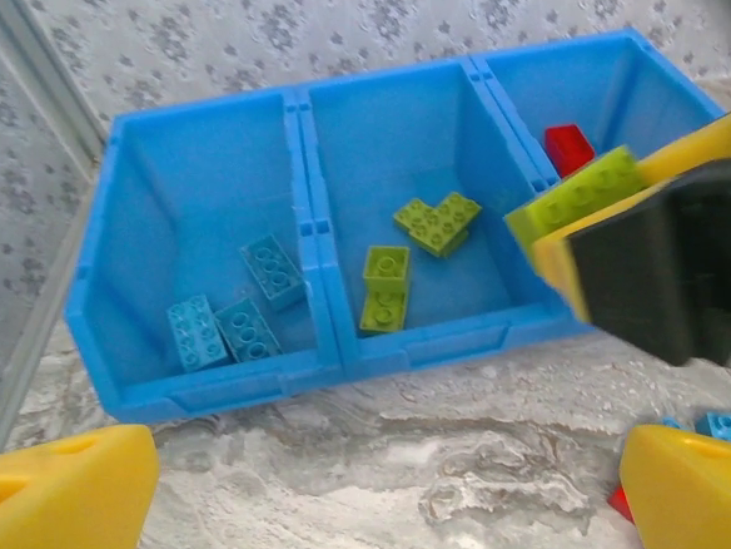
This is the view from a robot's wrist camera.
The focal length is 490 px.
1. What's the z-distance of the spot at [208, 161] from the camera (mm)?
445
2. Estimate the distance from the camera to the spot at [187, 540]. [mm]
313
3. If you measured from the camera, would the spot at [338, 337] or the spot at [729, 174] be closer?
spot at [729, 174]
